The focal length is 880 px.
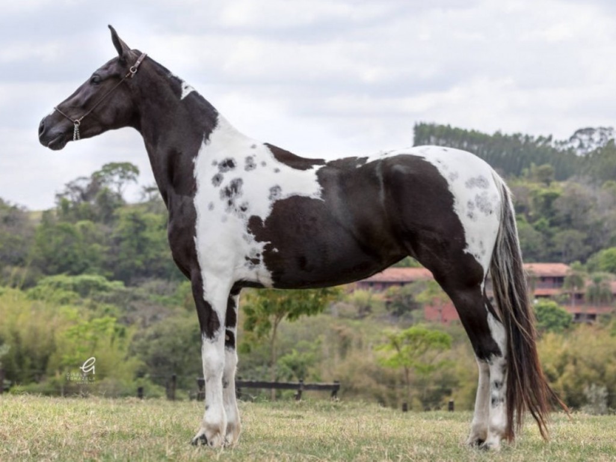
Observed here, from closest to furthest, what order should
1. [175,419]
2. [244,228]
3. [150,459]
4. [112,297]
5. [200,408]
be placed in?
[150,459] → [244,228] → [175,419] → [200,408] → [112,297]

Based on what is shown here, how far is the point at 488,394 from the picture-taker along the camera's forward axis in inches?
255

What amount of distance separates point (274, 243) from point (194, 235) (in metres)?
0.61

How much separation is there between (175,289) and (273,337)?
53.3 m

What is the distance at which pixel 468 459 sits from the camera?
568 centimetres

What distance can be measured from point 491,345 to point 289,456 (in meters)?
1.71

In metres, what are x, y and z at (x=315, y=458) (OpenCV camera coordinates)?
(0.05, 1.46, 5.62)

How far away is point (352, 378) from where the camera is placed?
43875mm

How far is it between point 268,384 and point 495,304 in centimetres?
1196

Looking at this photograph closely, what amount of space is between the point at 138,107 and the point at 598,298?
71.8 meters

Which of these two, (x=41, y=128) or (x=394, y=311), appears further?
(x=394, y=311)

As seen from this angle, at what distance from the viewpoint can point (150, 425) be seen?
7.64m

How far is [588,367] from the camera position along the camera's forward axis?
36875 mm

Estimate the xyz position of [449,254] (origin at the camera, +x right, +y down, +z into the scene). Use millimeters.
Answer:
(999, 166, 6215)

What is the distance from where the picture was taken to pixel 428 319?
6612 cm

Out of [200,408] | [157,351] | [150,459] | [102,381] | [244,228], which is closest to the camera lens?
[150,459]

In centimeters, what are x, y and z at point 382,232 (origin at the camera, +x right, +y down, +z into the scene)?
(54, 1, 634)

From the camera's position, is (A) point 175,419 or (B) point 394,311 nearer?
(A) point 175,419

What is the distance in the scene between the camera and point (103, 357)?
4053 centimetres

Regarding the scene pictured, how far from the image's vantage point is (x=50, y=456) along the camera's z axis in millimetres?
5512

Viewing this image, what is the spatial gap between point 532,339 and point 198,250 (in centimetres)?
253

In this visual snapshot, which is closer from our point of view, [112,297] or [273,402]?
[273,402]

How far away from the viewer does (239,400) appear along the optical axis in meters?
14.9
